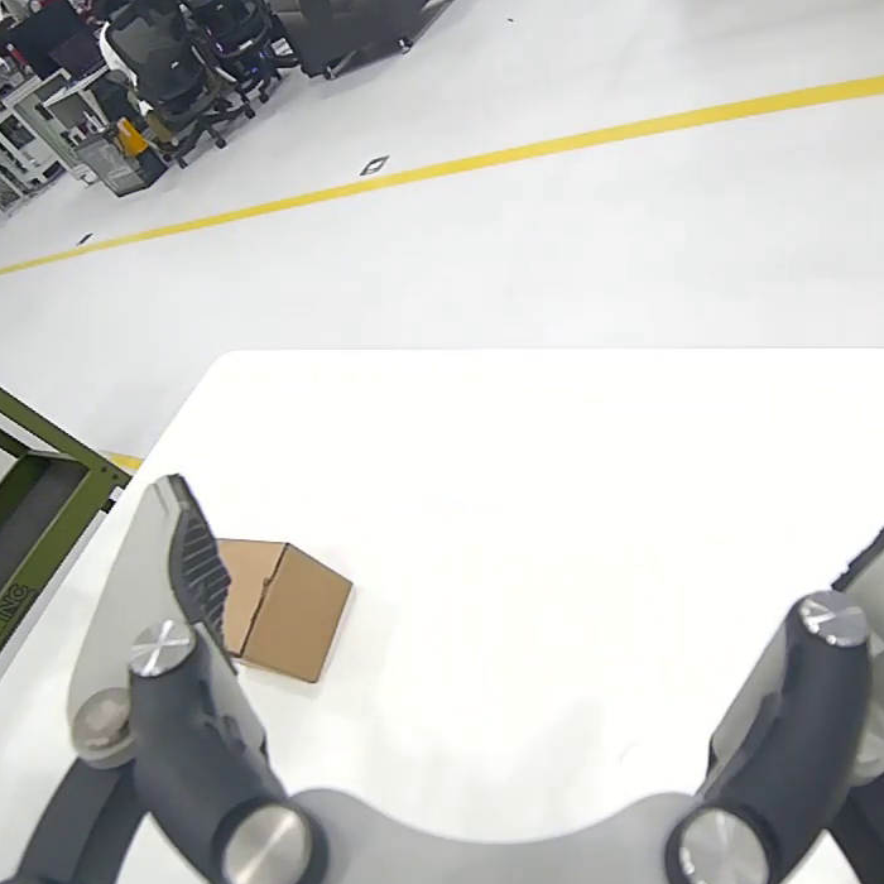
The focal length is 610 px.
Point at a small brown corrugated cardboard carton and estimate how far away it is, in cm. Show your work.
Pixel: (287, 600)
Edge pixels: (252, 663), (292, 544)
Size in the image = √((292 − 252)² + (663 − 544)²) = 126 px
Physical size ≈ 8.5 cm
Distance from the camera = focal length × physical size / size in the image = 610 × 8.5 / 126 = 41.2 cm
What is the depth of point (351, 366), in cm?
67.1
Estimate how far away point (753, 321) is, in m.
1.297
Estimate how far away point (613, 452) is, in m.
0.460
